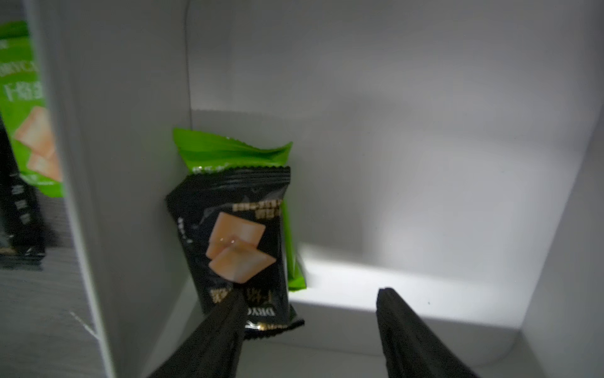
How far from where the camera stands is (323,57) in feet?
0.290

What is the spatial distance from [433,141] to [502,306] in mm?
96

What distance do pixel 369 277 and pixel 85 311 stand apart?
0.184 m

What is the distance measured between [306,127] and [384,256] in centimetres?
7.3

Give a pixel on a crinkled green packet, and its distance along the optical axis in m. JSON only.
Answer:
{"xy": [229, 151], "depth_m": 0.095}

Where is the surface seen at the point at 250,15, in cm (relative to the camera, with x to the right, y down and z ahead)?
(-2.2, -6.5, 8.6)

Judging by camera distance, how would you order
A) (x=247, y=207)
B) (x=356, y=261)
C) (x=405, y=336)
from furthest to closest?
1. (x=356, y=261)
2. (x=247, y=207)
3. (x=405, y=336)

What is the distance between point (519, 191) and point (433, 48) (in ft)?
0.244

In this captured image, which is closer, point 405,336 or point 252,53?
point 405,336

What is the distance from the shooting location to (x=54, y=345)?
0.148 m

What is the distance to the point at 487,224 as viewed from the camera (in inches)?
4.07

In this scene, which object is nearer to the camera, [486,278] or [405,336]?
[405,336]

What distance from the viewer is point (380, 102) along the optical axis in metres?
0.092

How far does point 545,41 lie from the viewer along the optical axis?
0.277 feet

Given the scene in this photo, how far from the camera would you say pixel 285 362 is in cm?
11.8

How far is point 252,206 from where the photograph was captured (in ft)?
0.276

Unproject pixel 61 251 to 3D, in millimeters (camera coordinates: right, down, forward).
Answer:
(-149, 39, 129)

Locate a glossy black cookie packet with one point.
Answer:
(235, 242)

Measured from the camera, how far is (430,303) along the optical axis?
11.5 cm
